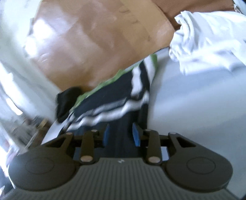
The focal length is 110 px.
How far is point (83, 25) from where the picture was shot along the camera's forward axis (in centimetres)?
40.5

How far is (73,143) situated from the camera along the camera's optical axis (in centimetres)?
8.0

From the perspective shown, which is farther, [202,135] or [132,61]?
[132,61]

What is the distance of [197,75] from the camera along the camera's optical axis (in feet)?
0.495

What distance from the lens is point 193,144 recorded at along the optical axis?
65 millimetres

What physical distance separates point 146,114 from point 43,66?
84.5 cm

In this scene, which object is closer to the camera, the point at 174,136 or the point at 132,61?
the point at 174,136

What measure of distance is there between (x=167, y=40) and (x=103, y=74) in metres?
0.340

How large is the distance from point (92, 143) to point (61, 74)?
730 mm

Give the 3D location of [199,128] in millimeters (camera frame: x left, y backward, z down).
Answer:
(-79, -96, 29)

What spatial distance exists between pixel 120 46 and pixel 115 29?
0.252ft

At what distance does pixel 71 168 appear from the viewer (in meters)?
0.045

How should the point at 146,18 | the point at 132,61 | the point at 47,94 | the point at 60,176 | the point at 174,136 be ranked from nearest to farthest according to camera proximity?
the point at 60,176
the point at 174,136
the point at 146,18
the point at 132,61
the point at 47,94

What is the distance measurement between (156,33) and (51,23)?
0.528 m

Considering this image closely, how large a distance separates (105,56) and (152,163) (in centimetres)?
50.4

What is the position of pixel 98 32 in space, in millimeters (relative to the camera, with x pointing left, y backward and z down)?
(99, -417, -284)

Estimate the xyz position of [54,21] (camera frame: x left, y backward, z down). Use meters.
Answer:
(0.353, -0.407, -0.407)

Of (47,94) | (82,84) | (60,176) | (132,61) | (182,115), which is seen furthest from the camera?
(47,94)

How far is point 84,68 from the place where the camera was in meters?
0.575

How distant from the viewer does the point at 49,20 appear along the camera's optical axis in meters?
0.403

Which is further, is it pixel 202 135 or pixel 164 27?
pixel 164 27

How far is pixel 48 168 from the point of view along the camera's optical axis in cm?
4.1

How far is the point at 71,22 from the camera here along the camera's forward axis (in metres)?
0.401
